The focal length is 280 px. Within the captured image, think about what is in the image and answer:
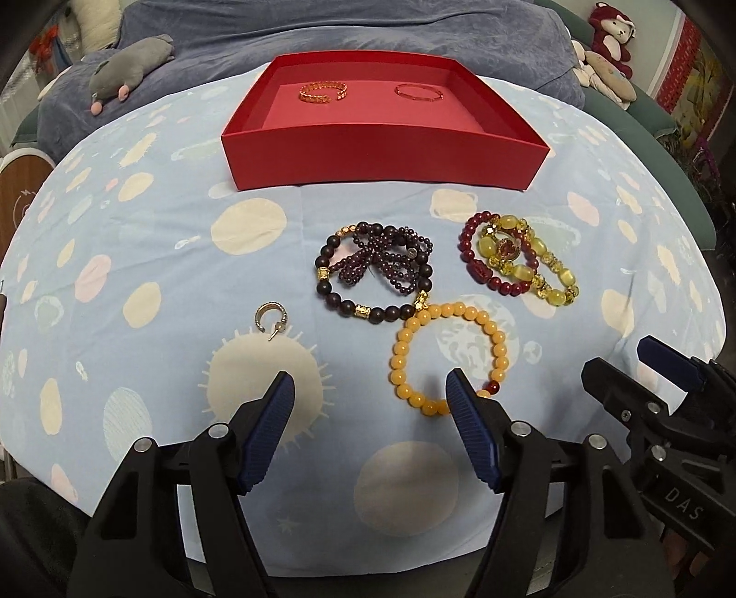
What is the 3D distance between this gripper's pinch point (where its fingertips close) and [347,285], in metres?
0.051

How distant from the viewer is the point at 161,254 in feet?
0.522

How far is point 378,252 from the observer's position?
0.519ft

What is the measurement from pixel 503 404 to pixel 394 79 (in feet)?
1.305

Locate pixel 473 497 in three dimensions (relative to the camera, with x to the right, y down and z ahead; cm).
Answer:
(5.2, 9.8, 10.7)

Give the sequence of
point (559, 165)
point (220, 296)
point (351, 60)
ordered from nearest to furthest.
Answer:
point (220, 296)
point (559, 165)
point (351, 60)

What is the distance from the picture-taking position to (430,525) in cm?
10.0

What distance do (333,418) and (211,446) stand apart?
68 mm

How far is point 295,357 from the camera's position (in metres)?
0.136

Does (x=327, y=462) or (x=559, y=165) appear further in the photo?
(x=559, y=165)

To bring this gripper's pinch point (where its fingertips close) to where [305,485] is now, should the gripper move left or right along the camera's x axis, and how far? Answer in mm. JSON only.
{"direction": "left", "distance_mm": 29}

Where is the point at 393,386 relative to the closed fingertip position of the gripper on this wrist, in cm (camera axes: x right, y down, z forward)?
(1.2, 0.8, 0.2)

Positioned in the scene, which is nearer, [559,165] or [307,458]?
[307,458]

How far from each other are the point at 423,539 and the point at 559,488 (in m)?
0.084

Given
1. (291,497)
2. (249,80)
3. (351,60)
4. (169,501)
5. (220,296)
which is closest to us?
(169,501)

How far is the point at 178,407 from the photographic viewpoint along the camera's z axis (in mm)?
118

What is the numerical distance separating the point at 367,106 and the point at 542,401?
12.34 inches

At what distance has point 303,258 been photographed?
0.163 metres

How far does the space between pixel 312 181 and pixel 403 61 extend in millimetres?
263

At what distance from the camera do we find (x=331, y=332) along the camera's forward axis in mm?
144

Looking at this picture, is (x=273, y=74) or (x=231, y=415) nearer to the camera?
(x=231, y=415)

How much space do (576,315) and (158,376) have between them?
266mm

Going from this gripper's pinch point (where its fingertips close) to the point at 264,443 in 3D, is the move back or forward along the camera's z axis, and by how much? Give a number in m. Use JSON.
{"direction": "back", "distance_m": 0.051}

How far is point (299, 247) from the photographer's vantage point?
0.166 meters

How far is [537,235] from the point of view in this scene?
0.615ft

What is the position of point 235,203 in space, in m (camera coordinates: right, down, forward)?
(-0.097, -0.070, 0.182)

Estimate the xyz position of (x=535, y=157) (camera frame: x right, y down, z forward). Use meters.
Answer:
(0.131, -0.112, 0.174)
